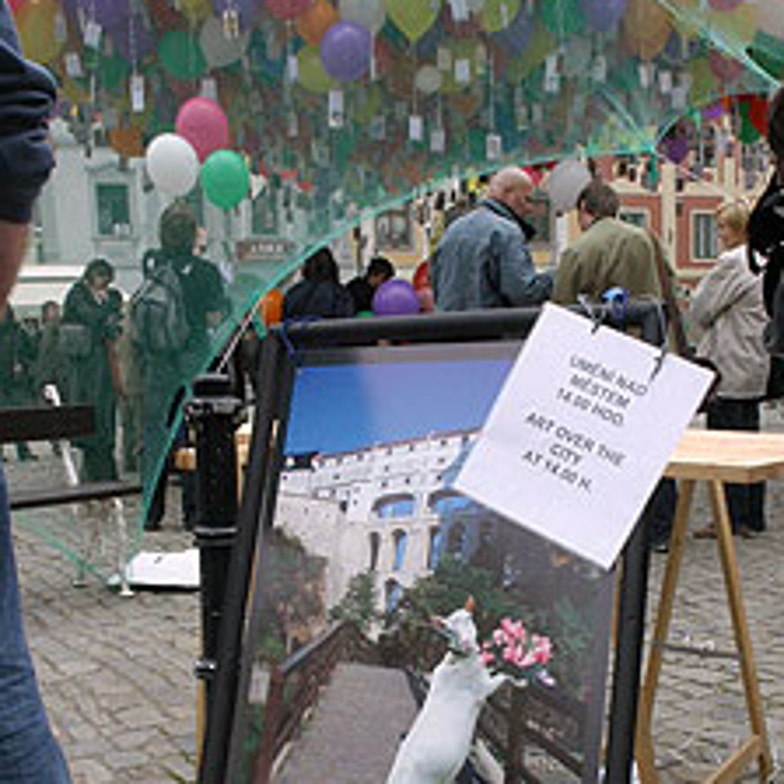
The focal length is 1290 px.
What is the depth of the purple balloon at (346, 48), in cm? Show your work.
Endpoints: (345, 21), (345, 82)
True size ≈ 29.9 cm
Apparent size = 82 - 21 = 61 px
Distance from the camera = focal length × true size / apparent size = 1290 × 29.9 / 61 = 632.3 cm
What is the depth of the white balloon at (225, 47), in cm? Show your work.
Endpoints: (216, 16), (216, 71)
True size ≈ 26.3 cm
Apparent size = 71 - 16 = 55 px
Distance from the camera = focal length × true size / apparent size = 1290 × 26.3 / 55 = 616.9 cm
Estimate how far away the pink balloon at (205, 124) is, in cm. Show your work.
Endpoints: (189, 99), (214, 152)
True size ≈ 28.1 cm
Apparent size = √((214 - 189)² + (152 - 99)²) = 59 px
Distance from the camera = focal length × true size / apparent size = 1290 × 28.1 / 59 = 614.4 cm
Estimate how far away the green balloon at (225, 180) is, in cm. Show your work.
Endpoints: (225, 149), (225, 211)
True size ≈ 29.4 cm
Apparent size = 211 - 149 = 62 px
Distance from the camera = focal length × true size / apparent size = 1290 × 29.4 / 62 = 611.7 cm
